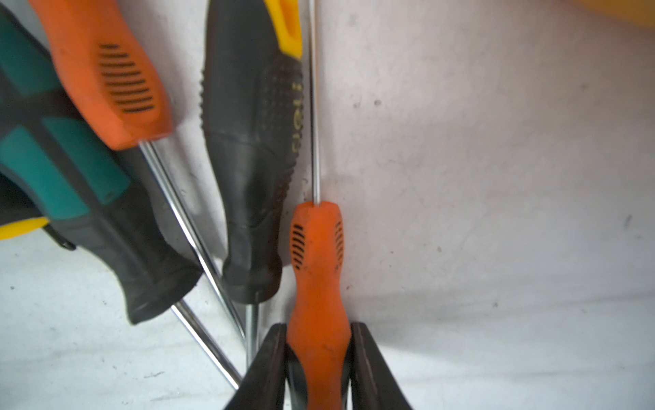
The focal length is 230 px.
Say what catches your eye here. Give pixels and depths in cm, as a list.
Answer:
- small orange screwdriver [315, 248]: 7.4 cm
- black handle [252, 159]: 6.0 cm

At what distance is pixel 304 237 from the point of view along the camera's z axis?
7.5 centimetres

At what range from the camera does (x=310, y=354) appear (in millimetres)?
76

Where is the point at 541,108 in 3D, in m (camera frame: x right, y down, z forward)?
(0.067, -0.027, 0.069)

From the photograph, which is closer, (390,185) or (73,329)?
(390,185)

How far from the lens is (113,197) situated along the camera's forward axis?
0.07 m

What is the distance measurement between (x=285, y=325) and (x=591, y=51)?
4.97 inches

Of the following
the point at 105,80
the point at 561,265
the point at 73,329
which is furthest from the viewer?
the point at 73,329

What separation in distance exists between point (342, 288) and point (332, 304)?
0.02 m

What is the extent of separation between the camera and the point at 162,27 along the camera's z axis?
7.2 centimetres

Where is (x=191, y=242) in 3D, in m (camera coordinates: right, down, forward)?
(-0.049, 0.013, 0.089)

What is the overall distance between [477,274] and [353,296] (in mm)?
47

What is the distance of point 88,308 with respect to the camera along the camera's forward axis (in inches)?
4.19

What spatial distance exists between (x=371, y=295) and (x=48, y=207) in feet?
0.35

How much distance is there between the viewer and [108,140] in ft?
0.22

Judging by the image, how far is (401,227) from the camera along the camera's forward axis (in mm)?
83

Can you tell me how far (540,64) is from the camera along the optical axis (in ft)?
0.22

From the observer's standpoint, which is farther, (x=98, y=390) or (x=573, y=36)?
(x=98, y=390)
